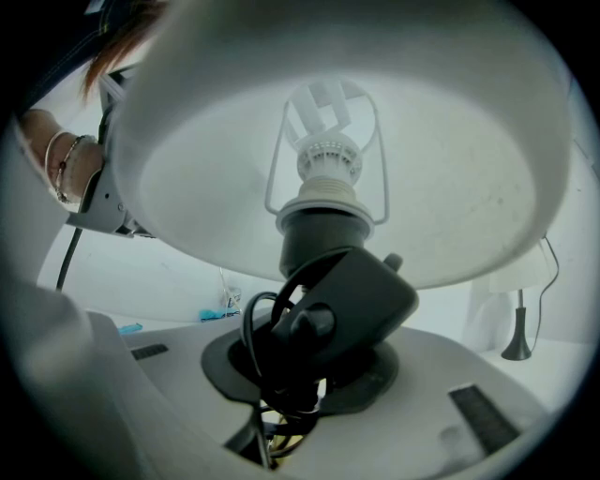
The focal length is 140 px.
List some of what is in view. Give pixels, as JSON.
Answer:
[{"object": "socket", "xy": [319, 220]}]

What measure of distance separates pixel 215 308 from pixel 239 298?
120 mm

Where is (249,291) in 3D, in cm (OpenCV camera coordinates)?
(-25.6, 26.4, 67.0)

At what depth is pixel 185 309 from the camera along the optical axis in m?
0.402

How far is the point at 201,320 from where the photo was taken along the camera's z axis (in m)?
0.448

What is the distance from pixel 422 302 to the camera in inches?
14.53

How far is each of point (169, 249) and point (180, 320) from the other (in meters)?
0.257

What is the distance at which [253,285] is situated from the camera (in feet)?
2.274

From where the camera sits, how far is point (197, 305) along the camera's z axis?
0.446 meters

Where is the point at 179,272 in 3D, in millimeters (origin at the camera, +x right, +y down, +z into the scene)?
(-425, 118, 403)

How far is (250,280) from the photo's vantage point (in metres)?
0.687

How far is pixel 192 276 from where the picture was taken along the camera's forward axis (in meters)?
0.445

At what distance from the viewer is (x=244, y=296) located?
63.6cm
